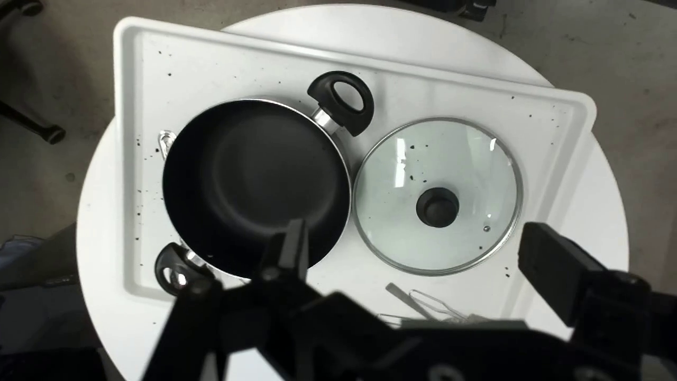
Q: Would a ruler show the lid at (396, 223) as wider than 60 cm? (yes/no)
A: No
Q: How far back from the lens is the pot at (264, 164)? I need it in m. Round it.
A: ~0.61 m
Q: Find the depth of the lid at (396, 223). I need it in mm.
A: ~606 mm
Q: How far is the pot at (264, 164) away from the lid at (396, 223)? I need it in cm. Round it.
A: ~23 cm
